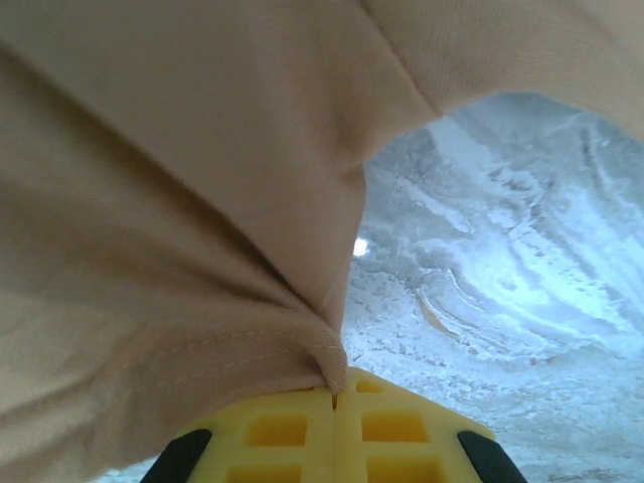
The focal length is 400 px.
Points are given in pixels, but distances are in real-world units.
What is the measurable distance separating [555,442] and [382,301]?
15.4 cm

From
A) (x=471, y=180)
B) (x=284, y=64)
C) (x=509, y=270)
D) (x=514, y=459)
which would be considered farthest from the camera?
(x=514, y=459)

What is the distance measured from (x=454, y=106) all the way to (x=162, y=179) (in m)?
0.055

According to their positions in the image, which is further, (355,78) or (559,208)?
(559,208)

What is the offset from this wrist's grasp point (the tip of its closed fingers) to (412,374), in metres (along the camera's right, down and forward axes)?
(0.026, 0.008, 0.034)

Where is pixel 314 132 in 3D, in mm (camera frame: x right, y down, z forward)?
(-2, -19, 69)

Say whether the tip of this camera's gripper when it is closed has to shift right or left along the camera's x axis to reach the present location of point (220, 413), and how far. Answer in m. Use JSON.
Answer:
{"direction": "left", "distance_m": 0.020}

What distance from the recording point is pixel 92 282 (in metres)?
0.072

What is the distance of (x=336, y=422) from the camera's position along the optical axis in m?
0.065

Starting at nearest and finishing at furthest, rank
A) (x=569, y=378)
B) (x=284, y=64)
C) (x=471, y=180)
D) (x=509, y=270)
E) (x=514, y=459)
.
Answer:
(x=284, y=64) → (x=471, y=180) → (x=509, y=270) → (x=569, y=378) → (x=514, y=459)

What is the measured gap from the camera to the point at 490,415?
0.157 metres

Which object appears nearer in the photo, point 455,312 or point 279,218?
point 279,218

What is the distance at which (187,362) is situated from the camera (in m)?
0.087

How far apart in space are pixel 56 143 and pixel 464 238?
86 mm

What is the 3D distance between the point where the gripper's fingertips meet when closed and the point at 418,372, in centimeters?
4.5

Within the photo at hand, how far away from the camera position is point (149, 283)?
2.95 inches

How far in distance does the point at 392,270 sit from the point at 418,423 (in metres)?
0.039

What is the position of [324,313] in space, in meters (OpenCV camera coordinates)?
(-0.001, 0.015, 0.085)

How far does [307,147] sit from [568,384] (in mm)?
154

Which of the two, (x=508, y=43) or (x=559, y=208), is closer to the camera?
(x=508, y=43)

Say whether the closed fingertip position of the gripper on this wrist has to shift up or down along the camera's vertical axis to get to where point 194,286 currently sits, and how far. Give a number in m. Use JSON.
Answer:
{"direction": "up", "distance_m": 0.026}

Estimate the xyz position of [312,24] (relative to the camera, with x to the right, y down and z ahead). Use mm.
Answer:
(-2, -34, 61)

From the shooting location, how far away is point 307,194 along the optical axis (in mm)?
73

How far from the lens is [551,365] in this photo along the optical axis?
5.75 inches

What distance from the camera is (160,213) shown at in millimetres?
69

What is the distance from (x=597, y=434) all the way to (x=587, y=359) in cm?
7.9

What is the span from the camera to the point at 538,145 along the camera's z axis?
3.45 inches
